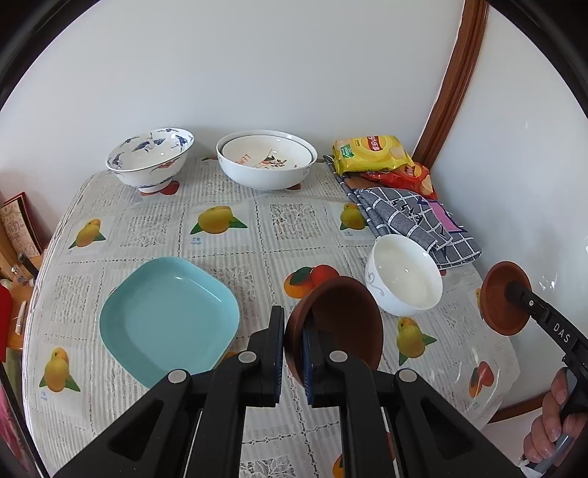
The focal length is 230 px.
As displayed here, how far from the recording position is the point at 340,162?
461 mm

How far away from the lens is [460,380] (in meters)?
0.235

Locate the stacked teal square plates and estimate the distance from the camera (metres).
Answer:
(169, 320), 0.224 metres

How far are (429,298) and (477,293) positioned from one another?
8.48 inches

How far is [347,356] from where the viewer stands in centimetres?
7.6

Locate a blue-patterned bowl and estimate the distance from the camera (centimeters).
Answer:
(150, 158), 39.0 centimeters

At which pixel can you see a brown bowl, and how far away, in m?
(341, 320), 0.131 m

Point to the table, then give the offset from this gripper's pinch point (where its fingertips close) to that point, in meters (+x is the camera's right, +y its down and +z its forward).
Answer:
(294, 217), offset (0.007, -0.100, 0.250)

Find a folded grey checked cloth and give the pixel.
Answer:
(411, 217)

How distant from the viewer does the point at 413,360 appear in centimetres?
25.3

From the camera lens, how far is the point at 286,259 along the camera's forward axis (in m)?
0.324

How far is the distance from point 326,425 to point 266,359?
0.192 meters

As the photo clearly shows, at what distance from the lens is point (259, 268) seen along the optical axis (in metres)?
0.306

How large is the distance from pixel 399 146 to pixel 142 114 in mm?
590

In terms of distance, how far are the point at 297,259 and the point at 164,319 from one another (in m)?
0.198

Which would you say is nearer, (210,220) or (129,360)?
(129,360)

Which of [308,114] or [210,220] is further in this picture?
[308,114]

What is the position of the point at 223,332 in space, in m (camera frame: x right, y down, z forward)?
(-0.072, 0.082, 0.229)

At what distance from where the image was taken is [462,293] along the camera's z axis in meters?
0.345

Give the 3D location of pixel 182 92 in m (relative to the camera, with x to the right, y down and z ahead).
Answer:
(-0.229, -0.348, 0.346)

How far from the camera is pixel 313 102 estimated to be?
1.465 ft

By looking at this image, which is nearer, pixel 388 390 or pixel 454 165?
pixel 388 390
